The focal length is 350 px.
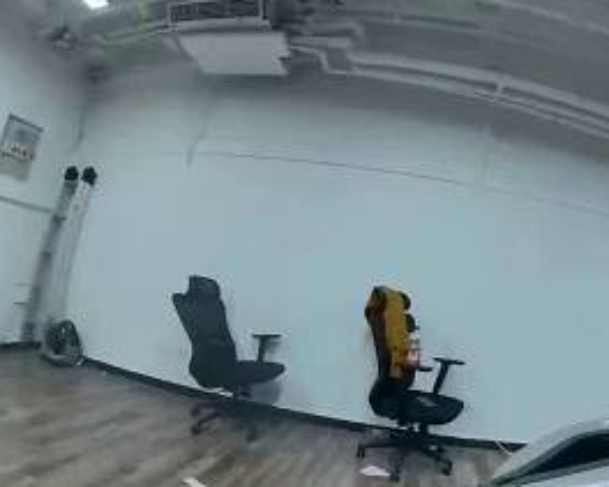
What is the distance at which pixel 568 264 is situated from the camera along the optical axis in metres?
2.235

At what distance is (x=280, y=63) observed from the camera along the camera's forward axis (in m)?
3.082

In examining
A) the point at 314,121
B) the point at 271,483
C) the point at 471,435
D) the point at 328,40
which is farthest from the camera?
the point at 314,121

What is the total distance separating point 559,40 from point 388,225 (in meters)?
2.122

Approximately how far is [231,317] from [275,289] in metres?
0.469

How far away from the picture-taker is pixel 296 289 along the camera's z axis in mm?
2994

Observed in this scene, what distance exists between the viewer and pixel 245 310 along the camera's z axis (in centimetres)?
312.5

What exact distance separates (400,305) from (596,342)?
1681 mm

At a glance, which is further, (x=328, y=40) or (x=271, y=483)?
(x=328, y=40)

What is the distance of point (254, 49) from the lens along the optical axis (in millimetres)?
2985

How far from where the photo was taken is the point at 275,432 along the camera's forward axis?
2.516 metres

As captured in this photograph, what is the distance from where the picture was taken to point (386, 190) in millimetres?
2892

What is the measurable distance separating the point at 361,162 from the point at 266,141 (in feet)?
2.987

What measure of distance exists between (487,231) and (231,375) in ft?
7.298

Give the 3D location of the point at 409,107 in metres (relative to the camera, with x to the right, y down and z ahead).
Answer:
(0.830, -1.217, 2.983)

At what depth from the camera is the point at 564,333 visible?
214.0cm

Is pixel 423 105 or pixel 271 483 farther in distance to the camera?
pixel 423 105

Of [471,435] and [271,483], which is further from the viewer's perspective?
[471,435]

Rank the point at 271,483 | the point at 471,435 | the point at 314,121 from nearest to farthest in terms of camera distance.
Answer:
the point at 271,483 < the point at 471,435 < the point at 314,121

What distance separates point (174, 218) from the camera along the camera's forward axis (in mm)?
3567

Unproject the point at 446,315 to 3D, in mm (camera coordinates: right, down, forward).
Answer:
(1065, 541, 2518)

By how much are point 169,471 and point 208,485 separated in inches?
10.49

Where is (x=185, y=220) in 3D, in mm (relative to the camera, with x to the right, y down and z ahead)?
(-1096, -223, 3513)
